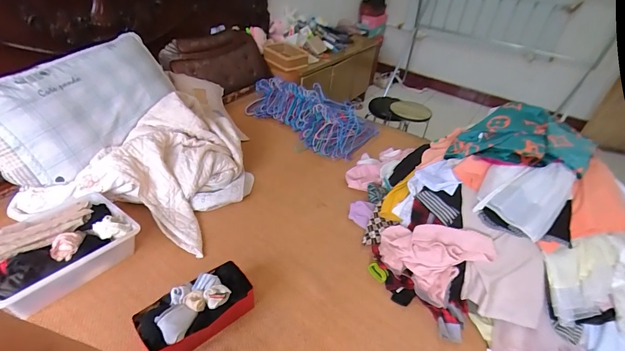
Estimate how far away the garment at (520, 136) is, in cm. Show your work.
Edge pixels: (457, 136), (593, 155)
Real size ≈ 46.5 cm
Size in pixels = √((593 − 457)² + (155 − 136)²) = 137 px
Focal length ≈ 320 px
Distance from the camera = focal length × real size / size in pixels = 320 × 46.5 / 137 = 108.6 cm
